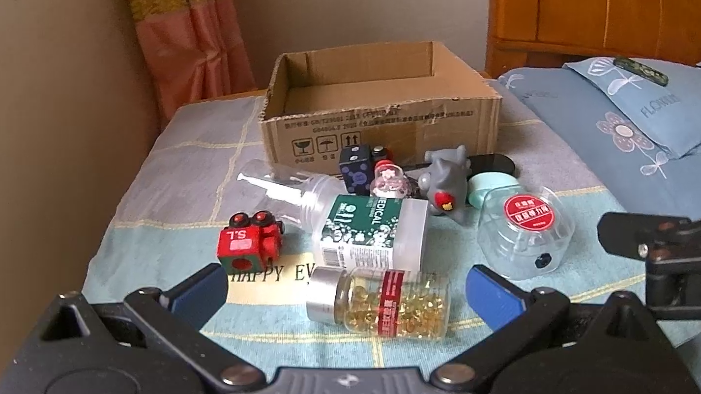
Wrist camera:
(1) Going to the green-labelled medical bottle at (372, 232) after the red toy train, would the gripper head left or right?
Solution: right
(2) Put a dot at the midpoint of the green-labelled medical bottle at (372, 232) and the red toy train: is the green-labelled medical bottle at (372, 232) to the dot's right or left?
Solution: right
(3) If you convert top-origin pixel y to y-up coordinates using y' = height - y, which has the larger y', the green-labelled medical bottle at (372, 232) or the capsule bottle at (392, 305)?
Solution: the green-labelled medical bottle
